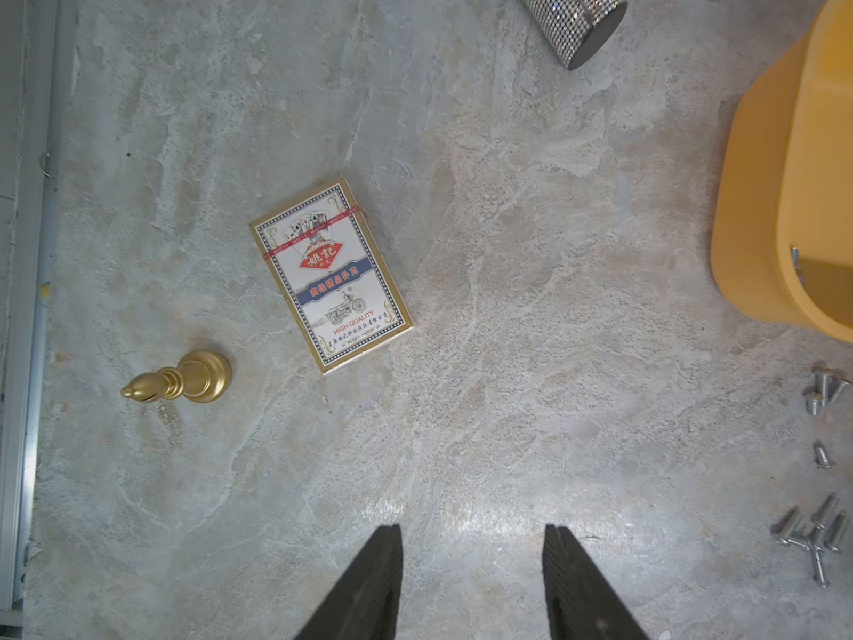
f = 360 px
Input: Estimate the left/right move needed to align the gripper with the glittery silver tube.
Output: right: 0.050 meters
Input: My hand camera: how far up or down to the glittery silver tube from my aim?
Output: up: 0.137 meters
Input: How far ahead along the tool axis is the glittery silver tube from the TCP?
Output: roughly 0.166 meters
